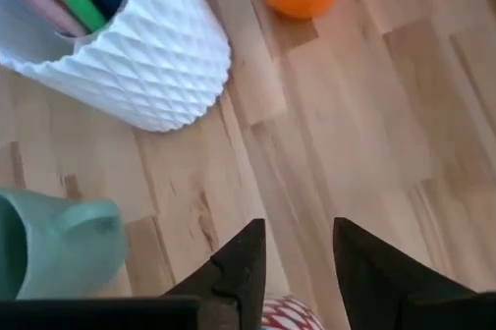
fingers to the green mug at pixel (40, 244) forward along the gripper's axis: 6.5 cm
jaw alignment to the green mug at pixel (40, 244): 14.8 cm to the left / 4.7 cm down
